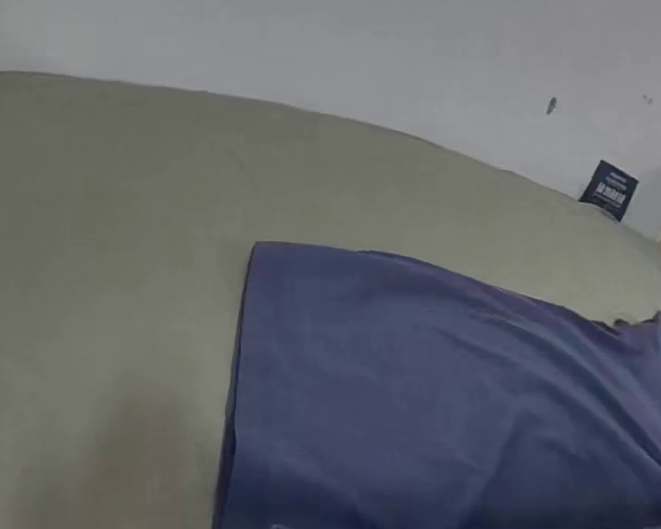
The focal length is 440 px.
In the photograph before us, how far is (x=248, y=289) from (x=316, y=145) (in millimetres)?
401

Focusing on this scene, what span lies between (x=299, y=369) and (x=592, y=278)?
548 mm

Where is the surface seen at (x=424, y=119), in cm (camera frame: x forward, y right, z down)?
(94.1, 20.9, -32.2)

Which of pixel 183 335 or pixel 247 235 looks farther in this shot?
pixel 247 235

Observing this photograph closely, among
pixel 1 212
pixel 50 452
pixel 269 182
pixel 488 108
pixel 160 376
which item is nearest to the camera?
pixel 50 452

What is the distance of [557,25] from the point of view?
0.831 m

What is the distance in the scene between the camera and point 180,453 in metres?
0.210

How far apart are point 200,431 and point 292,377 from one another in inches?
2.82

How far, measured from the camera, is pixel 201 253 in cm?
36.0

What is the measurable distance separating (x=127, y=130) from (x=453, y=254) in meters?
0.449

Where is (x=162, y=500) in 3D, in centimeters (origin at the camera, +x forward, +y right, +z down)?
(18.5, -8.3, 11.5)

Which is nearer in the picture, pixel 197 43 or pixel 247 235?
pixel 247 235

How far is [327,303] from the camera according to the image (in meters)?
0.339

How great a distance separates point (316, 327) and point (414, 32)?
0.756 metres

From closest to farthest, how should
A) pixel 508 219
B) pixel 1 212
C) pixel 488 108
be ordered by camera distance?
1. pixel 1 212
2. pixel 508 219
3. pixel 488 108

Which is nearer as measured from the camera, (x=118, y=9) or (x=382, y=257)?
(x=382, y=257)

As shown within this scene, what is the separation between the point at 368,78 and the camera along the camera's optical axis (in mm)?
879

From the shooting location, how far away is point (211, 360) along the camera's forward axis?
269 mm

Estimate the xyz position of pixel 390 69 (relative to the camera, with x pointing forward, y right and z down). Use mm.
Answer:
(872, 131, -406)

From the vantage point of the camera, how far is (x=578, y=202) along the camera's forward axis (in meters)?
0.980

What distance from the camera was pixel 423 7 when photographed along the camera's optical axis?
802 mm

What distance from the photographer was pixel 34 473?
170 mm

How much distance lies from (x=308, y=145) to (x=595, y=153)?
2.658 feet
